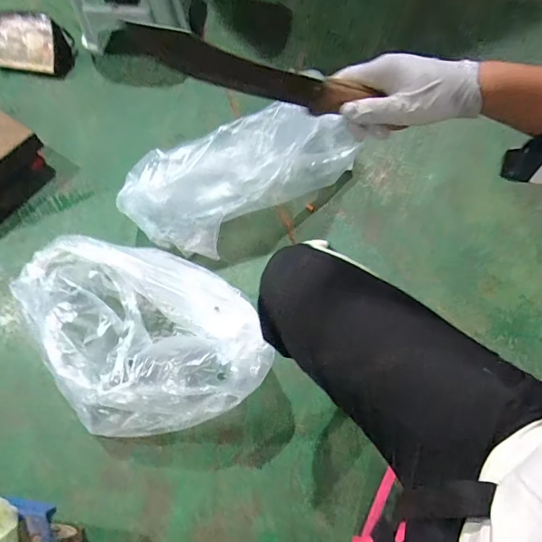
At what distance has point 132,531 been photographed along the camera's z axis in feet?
2.57

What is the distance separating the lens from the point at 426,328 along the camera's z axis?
45.4 centimetres

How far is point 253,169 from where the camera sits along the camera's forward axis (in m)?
0.95

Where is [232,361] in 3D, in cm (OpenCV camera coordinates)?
(-7.1, 16.4, 70.3)

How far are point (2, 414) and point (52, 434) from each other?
147mm

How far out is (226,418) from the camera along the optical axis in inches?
33.97

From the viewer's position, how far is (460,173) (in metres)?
1.15

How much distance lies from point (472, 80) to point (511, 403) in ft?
1.08

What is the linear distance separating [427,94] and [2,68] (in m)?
1.68

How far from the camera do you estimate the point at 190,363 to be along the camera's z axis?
70.2 cm

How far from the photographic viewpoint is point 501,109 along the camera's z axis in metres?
0.36

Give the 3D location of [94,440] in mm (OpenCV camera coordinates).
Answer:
(-390, 375, 859)

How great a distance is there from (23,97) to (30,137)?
1.370 ft

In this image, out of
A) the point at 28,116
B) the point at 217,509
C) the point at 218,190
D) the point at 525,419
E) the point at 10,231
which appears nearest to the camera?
the point at 525,419

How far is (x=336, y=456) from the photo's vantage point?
0.82m

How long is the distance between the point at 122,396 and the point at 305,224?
0.63m

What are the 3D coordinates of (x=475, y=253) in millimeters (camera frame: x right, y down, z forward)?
(545, -47, 1034)

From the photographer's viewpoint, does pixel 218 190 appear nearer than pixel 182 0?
Yes

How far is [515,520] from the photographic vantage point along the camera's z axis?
0.32 metres

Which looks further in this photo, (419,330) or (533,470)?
(419,330)

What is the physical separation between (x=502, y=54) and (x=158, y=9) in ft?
4.83

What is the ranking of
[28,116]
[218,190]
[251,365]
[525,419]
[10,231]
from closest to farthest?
1. [525,419]
2. [251,365]
3. [218,190]
4. [10,231]
5. [28,116]

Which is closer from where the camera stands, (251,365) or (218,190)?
(251,365)
